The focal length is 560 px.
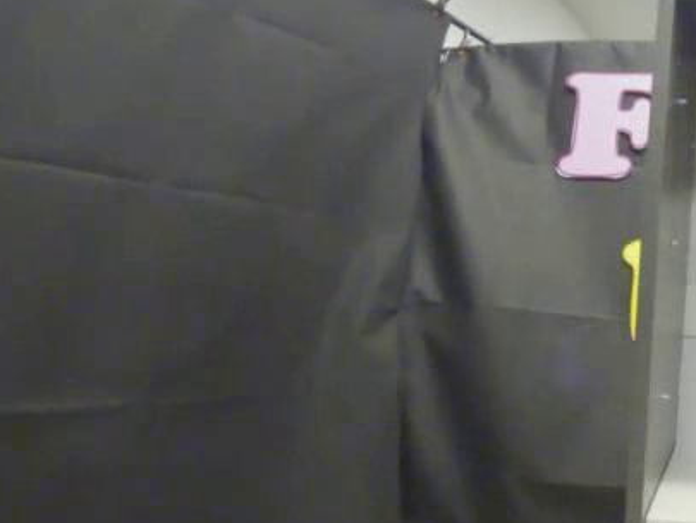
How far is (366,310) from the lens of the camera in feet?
3.806

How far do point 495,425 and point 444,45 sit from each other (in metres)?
1.106

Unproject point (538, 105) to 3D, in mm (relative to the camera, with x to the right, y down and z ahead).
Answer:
(400, -405, 1152)

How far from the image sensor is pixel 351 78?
1.166m

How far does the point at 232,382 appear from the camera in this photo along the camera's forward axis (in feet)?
3.125

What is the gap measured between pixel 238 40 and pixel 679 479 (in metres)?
1.054

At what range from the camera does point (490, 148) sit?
118.9 centimetres

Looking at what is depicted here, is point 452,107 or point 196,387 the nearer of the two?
point 196,387

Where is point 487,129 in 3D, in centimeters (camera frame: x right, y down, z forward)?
(29.6, -33.9, 120.0)

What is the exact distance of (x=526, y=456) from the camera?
3.235 feet

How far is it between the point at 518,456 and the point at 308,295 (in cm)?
54.6

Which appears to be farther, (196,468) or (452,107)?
(452,107)

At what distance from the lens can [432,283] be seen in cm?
116.3

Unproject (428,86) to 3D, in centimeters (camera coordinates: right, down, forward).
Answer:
(16.6, -49.0, 132.9)

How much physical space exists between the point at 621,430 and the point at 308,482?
0.622m

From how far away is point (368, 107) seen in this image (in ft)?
3.936

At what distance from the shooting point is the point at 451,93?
1.290 metres

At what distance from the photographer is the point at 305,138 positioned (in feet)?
3.546

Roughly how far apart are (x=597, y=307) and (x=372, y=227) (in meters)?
0.515

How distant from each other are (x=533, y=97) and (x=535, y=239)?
0.392 m
